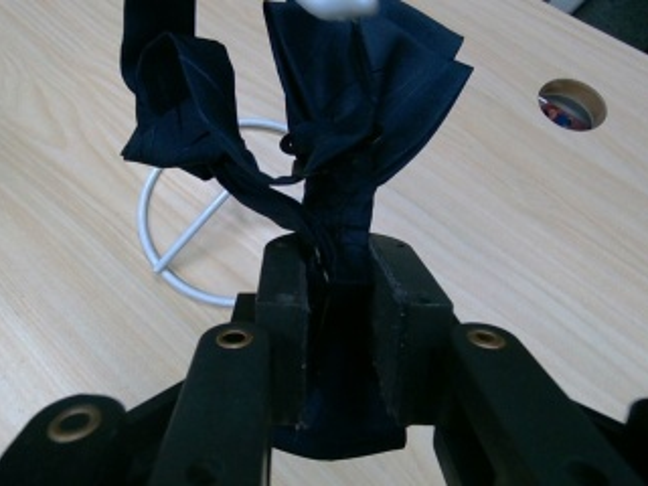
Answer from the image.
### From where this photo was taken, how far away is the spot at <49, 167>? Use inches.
About 11.7 in

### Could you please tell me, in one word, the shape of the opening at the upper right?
Round

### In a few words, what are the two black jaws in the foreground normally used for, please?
Gripping and holding objects

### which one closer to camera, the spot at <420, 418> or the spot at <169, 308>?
The spot at <420, 418>

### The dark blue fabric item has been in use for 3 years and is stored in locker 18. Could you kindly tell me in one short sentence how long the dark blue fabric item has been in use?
It has been in use for 3 years.

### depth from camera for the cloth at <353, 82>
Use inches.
About 3.7 in

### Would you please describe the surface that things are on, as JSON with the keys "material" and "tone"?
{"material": "wood or wood-effect", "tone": "light"}

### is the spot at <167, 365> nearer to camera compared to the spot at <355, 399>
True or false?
False

